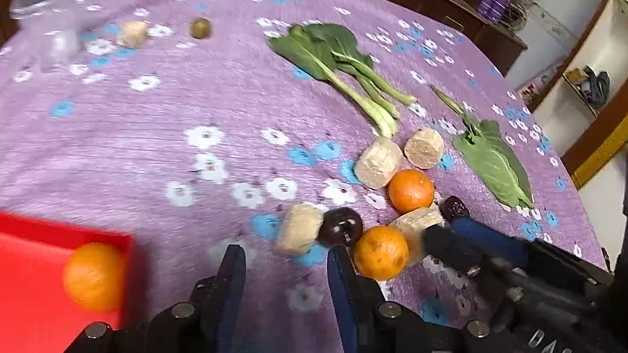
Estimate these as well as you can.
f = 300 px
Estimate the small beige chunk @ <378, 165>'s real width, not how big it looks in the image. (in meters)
0.027 m
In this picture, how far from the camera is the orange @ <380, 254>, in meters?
0.157 m
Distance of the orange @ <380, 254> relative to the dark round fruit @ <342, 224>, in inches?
1.1 in
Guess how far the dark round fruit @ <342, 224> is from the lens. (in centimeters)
16.9 cm
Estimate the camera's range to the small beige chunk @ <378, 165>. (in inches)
7.9 in
